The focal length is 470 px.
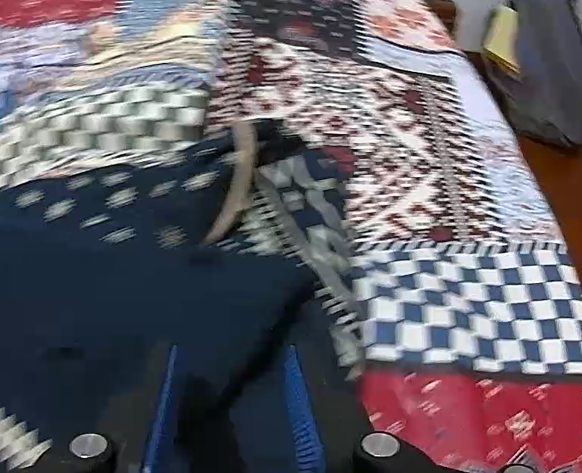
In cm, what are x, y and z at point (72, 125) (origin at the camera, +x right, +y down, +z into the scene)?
(-16.9, -8.9, 32.9)

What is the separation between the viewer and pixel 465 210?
1.050 ft

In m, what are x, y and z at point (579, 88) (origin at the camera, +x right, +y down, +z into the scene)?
(0.806, -0.398, 1.059)

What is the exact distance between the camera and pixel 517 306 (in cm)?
25.1

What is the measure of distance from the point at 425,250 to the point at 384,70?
21.5cm

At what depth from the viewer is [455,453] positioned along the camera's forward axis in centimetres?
18.6

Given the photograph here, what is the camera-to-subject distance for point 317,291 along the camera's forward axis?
0.197 metres

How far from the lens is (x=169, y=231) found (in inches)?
8.49

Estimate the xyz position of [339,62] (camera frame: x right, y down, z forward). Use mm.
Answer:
(48, -162, 414)

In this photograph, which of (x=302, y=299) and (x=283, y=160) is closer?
(x=302, y=299)

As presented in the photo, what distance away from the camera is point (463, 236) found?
0.302 m

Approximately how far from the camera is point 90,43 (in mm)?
424

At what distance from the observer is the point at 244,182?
23.6cm

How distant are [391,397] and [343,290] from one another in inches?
2.22

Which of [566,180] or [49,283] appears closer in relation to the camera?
[49,283]

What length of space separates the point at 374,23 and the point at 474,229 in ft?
0.901

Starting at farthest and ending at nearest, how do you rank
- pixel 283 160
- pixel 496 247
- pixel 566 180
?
1. pixel 566 180
2. pixel 496 247
3. pixel 283 160

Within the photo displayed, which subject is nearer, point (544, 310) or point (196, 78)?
point (544, 310)

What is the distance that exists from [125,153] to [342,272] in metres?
0.204

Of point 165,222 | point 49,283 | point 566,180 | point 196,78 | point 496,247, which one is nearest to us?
point 49,283

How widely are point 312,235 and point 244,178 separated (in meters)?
0.047

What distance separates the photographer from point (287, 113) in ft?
1.233

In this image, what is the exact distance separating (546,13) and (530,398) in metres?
1.179
